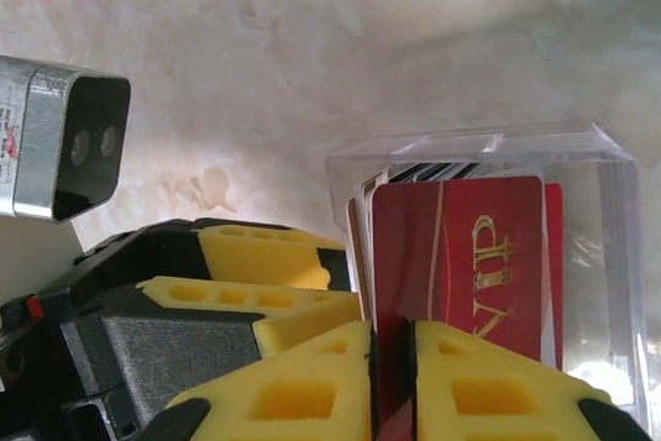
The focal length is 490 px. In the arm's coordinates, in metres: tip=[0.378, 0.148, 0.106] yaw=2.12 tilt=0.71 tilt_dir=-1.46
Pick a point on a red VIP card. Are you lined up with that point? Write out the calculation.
Red VIP card: at (467, 257)
Going straight down, the gripper lands at: (457, 304)
Error right in the picture ~ 0.000 m
Error up in the picture ~ 0.010 m
Picture right, in the arm's axes = (cos(yaw), sin(yaw)) = (cos(2.12), sin(2.12)) = (-0.522, 0.853)
Picture up, in the arm's axes = (-sin(yaw), cos(yaw)) = (-0.853, -0.522)
Move = error right * picture right + error up * picture up = 0.000 * (-0.522, 0.853) + 0.010 * (-0.853, -0.522) = (-0.009, -0.005) m
Goal = tip + move = (0.378, 0.148) + (-0.009, -0.005) = (0.369, 0.143) m
Distance to move = sqrt((-0.009)**2 + (-0.005)**2) = 0.010 m
Lined up (within 0.02 m)? 0.010 < 0.02, so yes
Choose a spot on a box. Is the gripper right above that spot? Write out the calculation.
Box: at (615, 234)
Going straight down, the gripper lands at: (457, 304)
Error right in the picture ~ 0.017 m
Error up in the picture ~ 0.001 m
Picture right, in the arm's axes = (cos(yaw), sin(yaw)) = (cos(2.12), sin(2.12)) = (-0.522, 0.853)
Picture up, in the arm's axes = (-sin(yaw), cos(yaw)) = (-0.853, -0.522)
Move = error right * picture right + error up * picture up = 0.017 * (-0.522, 0.853) + 0.001 * (-0.853, -0.522) = (-0.010, 0.014) m
Goal = tip + move = (0.378, 0.148) + (-0.010, 0.014) = (0.368, 0.162) m
Distance to move = sqrt((-0.010)**2 + 0.014**2) = 0.017 m
Lined up (within 0.02 m)? 0.017 < 0.02, so yes
